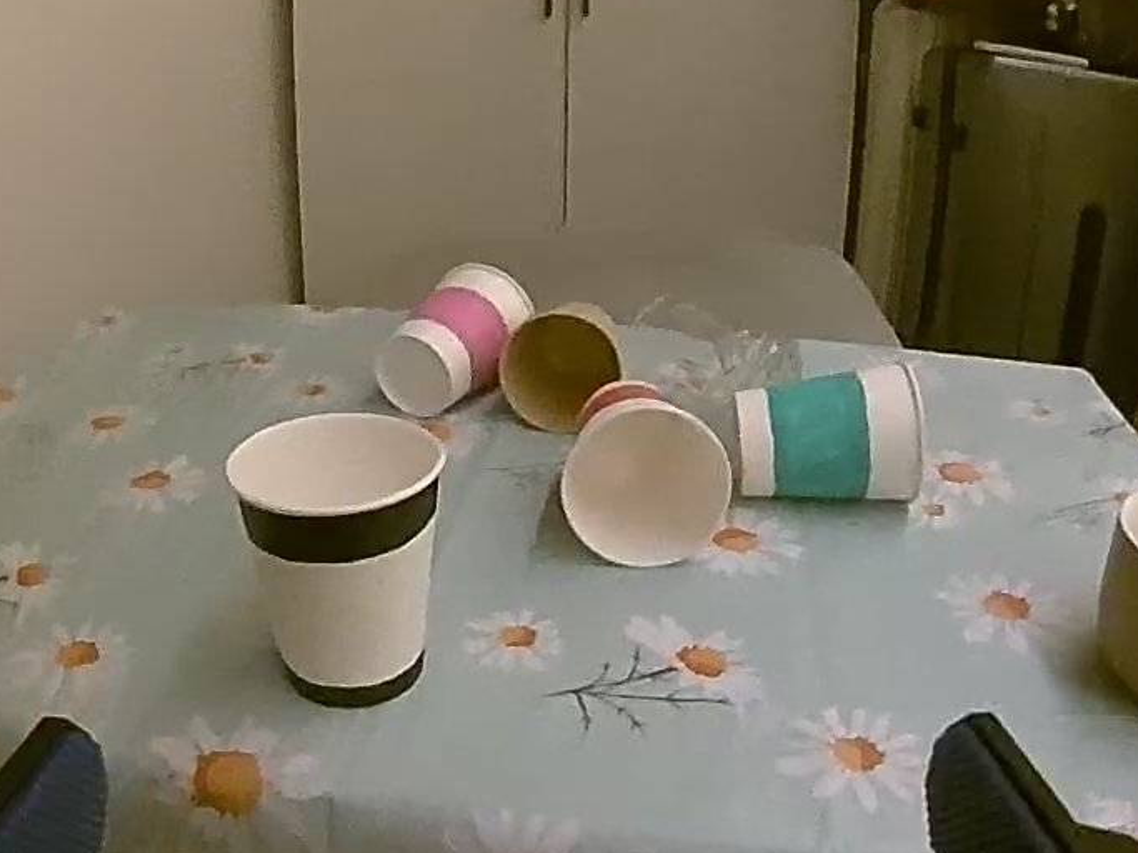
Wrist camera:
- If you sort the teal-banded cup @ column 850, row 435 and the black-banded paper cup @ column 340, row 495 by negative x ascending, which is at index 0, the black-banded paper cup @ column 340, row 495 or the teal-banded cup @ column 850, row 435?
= the teal-banded cup
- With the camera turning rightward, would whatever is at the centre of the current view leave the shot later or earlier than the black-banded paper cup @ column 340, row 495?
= later
